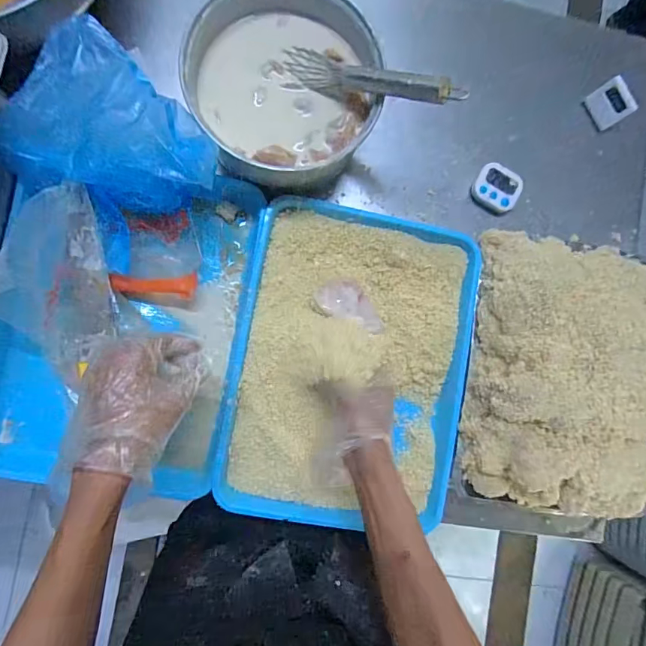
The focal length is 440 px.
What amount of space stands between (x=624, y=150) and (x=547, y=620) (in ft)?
5.024

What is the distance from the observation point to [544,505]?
1.910 ft

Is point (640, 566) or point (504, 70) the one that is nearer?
point (504, 70)

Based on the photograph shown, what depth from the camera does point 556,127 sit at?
69.5cm

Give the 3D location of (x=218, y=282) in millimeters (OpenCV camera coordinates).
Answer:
(-144, -55, 600)

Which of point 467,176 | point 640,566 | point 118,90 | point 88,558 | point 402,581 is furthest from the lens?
point 640,566

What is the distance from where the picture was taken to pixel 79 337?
549 millimetres

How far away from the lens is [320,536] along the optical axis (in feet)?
1.727

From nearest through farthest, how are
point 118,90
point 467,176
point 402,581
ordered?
point 402,581 → point 118,90 → point 467,176

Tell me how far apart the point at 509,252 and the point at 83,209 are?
1.800 ft

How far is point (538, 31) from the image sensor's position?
28.12 inches

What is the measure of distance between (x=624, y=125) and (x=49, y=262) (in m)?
0.835

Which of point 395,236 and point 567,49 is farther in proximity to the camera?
point 567,49

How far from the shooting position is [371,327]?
57.3 cm

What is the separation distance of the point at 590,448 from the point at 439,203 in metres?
0.392

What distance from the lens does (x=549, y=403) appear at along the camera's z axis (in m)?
0.529

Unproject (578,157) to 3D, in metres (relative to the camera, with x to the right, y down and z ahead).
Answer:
(0.404, -0.262, 0.691)

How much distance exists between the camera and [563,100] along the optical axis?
2.286ft

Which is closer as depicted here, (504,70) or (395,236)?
(395,236)

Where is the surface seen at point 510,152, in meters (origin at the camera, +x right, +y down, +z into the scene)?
(0.298, -0.272, 0.694)

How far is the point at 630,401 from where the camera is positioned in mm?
546

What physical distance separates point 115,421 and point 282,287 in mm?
283

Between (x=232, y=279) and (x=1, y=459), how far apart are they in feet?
1.218
